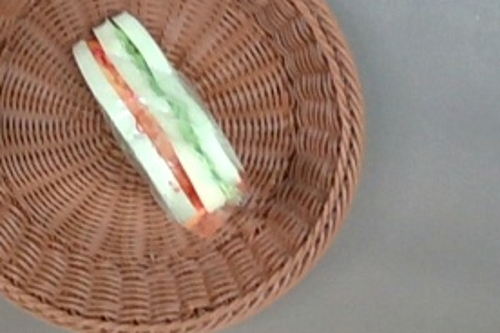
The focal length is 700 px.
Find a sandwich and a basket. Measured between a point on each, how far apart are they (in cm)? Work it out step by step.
Sandwich: at (163, 125), depth ≈ 40.6 cm
Basket: at (35, 192), depth ≈ 51.1 cm
Gap across the image ≈ 10.5 cm
Depth gap = 51.1 − 40.6 = 10.5 cm
Total distance = √(gap across the image² + depth gap²) = √(10.5² + 10.5²) = 14.8 cm
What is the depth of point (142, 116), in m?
0.415
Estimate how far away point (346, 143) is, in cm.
44.7
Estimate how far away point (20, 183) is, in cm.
50.9
